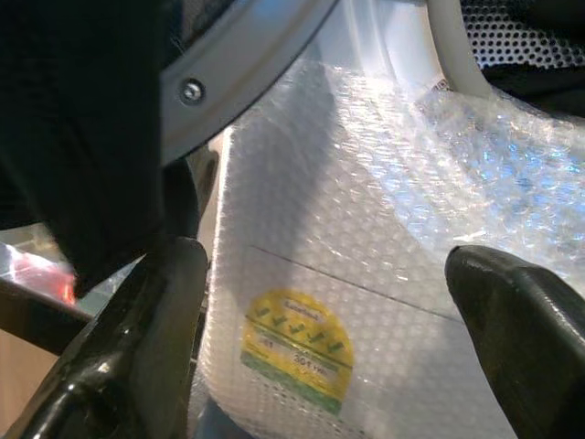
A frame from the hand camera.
Say which is nearer to the lens: the spot at [284, 197] or the spot at [547, 157]. Pretty sure it's the spot at [547, 157].
Say which is nearer to the lens: the yellow sticker at pixel [297, 345] or the spot at [158, 270]. Pretty sure it's the spot at [158, 270].
Say which is nearer to the lens: the spot at [278, 302] or the spot at [324, 71]. Pretty sure it's the spot at [324, 71].
